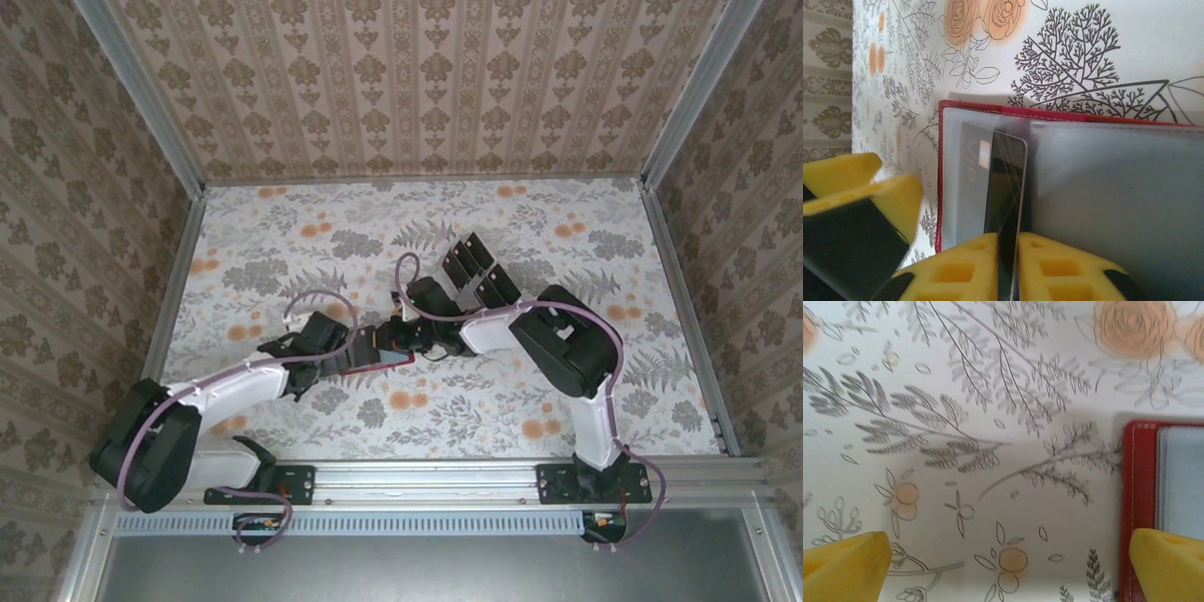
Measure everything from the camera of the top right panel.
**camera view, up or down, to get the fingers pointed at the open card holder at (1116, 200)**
up

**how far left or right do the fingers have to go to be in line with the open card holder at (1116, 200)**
1.2 in to the right

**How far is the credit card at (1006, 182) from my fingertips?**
0.9 in

